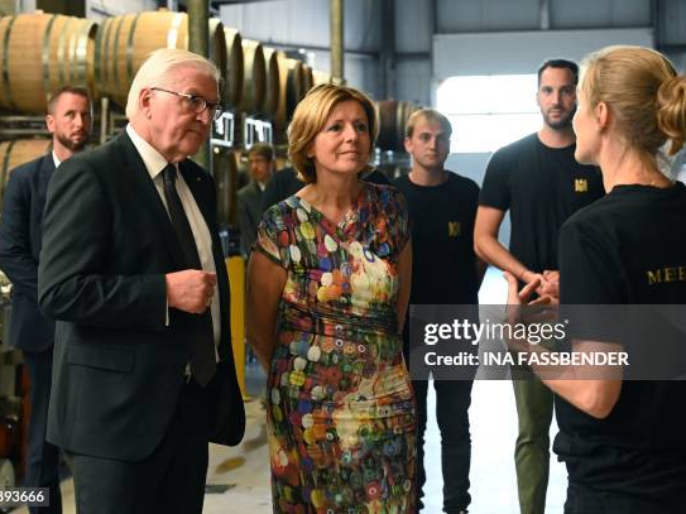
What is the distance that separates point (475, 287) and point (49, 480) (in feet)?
6.01

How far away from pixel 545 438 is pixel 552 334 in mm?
1660

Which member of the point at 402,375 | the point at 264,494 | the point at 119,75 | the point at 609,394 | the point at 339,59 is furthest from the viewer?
the point at 339,59

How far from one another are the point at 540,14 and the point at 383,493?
2150 centimetres

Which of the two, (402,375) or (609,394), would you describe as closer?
(609,394)

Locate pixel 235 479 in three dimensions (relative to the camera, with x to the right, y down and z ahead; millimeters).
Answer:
(-538, 1113, 5655)

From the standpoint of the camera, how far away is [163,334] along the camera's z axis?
2522 mm

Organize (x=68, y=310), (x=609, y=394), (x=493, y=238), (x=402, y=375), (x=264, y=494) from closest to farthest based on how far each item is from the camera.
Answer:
(x=609, y=394)
(x=68, y=310)
(x=402, y=375)
(x=493, y=238)
(x=264, y=494)

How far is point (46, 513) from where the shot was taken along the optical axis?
13.3 feet

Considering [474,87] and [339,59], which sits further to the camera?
[474,87]

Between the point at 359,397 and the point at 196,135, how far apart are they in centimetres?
79

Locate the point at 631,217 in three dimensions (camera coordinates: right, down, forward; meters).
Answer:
(0.48, -0.07, 1.88)

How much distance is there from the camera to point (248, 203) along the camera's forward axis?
828 centimetres

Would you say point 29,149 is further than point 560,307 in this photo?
Yes

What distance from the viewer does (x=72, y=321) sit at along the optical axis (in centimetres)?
245

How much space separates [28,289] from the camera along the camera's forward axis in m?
4.22

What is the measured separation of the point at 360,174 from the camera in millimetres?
3820

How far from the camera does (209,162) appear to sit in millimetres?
5572

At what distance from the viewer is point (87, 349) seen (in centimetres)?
250

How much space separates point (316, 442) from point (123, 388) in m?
0.61

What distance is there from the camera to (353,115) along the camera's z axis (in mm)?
3029

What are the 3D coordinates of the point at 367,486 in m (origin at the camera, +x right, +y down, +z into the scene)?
(0.06, 0.58, 2.87)

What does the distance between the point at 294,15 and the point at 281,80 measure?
12461mm
